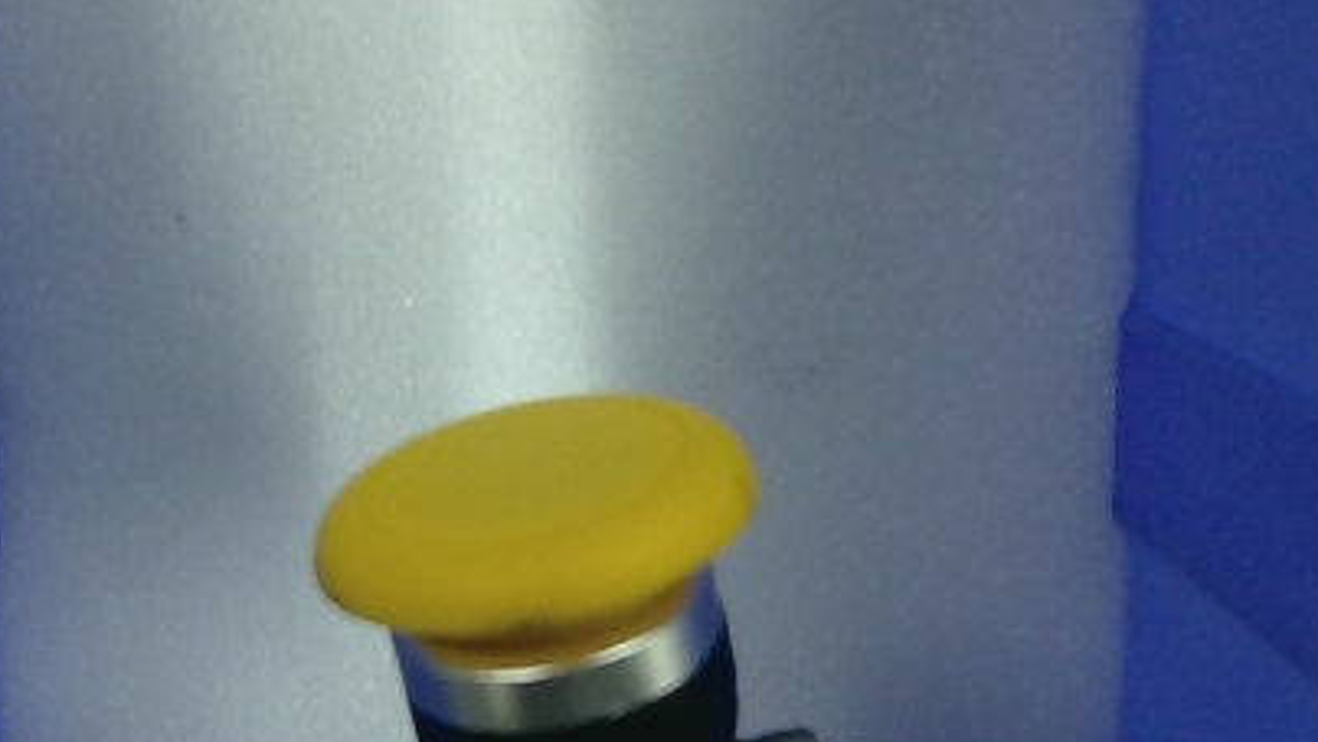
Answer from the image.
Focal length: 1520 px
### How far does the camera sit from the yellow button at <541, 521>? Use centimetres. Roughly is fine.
14 centimetres

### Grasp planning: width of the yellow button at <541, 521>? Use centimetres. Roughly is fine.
4 centimetres

